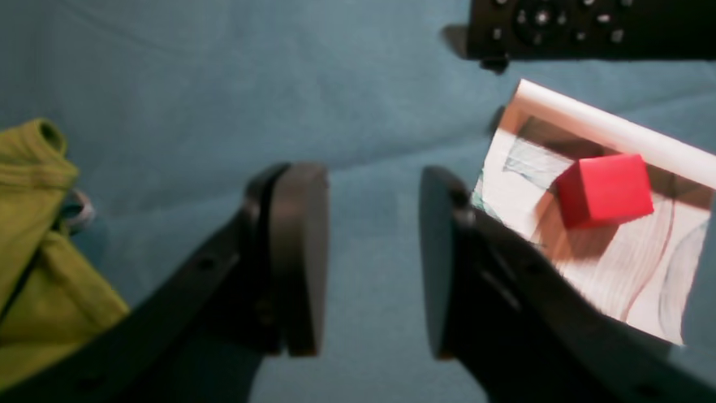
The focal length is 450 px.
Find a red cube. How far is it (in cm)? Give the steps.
Pixel: (605, 183)
Edges: (599, 156), (607, 224)
Span in pixels = √((607 − 599)² + (224 − 156)²) = 68 px
True span ≈ 3.2 cm
Depth = focal length × true span / span in pixels = 450 × 3.2 / 68 = 21.2 cm
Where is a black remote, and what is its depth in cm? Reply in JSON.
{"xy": [540, 19], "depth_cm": 24.0}
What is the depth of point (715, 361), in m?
0.225
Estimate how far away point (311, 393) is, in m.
0.218
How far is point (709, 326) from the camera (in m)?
0.228
